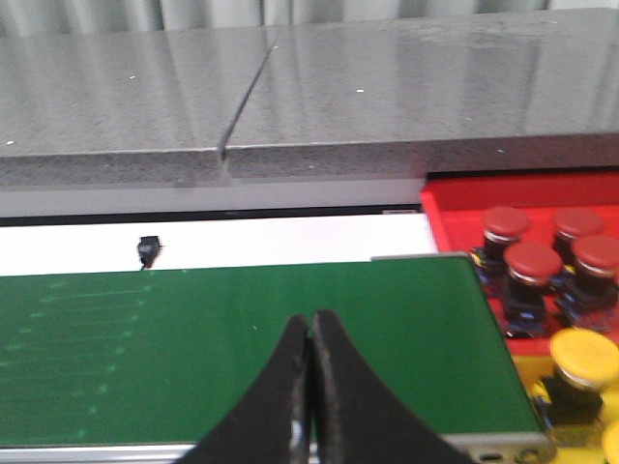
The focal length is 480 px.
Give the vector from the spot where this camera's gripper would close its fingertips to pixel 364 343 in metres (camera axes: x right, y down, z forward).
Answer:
(0.033, 0.046, 0.186)

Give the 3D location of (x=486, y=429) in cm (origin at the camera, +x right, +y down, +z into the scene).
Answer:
(9.2, 10.8, 24.8)

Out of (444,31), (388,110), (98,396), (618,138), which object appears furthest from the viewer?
(444,31)

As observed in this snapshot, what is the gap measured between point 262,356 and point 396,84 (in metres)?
0.46

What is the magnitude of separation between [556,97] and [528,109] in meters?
0.06

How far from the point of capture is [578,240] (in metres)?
0.36

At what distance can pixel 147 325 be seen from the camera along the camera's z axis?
32.7cm

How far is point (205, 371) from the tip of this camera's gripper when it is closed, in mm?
196

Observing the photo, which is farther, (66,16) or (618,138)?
(66,16)

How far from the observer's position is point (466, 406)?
26.0 cm

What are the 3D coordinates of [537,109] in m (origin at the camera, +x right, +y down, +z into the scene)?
(0.256, -0.124, 0.535)

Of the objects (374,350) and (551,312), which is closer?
(374,350)

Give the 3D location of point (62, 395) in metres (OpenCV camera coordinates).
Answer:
(-0.144, 0.103, 0.284)

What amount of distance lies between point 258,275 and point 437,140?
24.3 cm

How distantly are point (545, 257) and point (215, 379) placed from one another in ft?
0.80

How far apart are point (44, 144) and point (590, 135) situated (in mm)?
578

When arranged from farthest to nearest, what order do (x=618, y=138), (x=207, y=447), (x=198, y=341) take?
(x=618, y=138), (x=198, y=341), (x=207, y=447)

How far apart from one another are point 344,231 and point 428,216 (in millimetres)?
92

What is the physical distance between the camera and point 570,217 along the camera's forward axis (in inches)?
15.40

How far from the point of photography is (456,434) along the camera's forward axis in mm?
247

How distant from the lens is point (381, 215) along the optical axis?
1.802ft

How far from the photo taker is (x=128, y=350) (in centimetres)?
31.0

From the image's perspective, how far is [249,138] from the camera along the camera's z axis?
517mm

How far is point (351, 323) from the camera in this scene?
317 millimetres

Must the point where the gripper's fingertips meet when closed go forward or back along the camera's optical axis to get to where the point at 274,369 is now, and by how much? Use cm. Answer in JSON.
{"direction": "back", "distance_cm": 3.0}

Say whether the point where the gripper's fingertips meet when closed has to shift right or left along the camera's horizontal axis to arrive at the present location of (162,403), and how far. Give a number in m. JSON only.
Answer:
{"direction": "left", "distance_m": 0.086}

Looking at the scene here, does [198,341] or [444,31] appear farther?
[444,31]
